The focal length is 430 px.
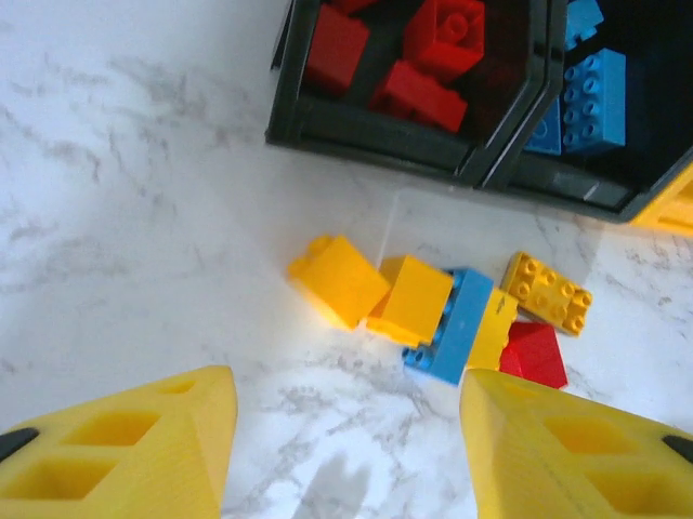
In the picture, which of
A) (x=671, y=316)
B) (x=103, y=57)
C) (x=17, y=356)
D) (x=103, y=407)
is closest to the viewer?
(x=103, y=407)

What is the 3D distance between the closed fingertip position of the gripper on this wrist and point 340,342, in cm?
14.6

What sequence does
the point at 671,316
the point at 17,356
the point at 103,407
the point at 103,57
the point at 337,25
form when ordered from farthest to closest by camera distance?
the point at 671,316, the point at 337,25, the point at 103,57, the point at 17,356, the point at 103,407

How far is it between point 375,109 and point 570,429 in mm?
203

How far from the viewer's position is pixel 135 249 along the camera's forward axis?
0.210 metres

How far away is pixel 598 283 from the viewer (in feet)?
1.005

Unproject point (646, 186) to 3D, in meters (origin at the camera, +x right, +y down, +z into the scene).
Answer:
(0.188, -0.044, 0.261)

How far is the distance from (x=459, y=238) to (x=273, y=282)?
0.400ft

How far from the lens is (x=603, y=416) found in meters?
0.069

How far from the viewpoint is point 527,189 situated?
0.249 m

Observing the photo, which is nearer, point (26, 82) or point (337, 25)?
point (26, 82)

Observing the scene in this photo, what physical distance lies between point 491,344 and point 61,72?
10.32 inches

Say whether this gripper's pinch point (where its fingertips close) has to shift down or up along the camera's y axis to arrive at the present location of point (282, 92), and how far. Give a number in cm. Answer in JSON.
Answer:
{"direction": "up", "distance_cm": 10.4}

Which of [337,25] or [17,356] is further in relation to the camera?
[337,25]

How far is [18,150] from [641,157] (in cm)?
35.0

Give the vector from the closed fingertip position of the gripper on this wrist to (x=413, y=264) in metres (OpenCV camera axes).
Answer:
(0.035, -0.026, 0.129)

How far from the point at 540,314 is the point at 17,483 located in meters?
0.266

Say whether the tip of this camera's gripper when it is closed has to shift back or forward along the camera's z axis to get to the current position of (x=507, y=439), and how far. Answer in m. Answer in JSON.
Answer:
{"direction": "back", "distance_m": 0.026}

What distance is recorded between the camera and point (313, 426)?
0.232m

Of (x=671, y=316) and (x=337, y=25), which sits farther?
(x=671, y=316)

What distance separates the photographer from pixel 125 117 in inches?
8.38

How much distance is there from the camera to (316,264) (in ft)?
0.681

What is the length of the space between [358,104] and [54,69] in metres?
0.157

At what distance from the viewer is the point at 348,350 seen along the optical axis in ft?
0.792

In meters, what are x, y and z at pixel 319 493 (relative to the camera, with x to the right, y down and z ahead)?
(-0.014, 0.129, 0.230)

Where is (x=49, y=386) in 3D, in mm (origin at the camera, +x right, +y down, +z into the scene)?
(-137, 60, 194)

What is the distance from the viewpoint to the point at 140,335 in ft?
0.681
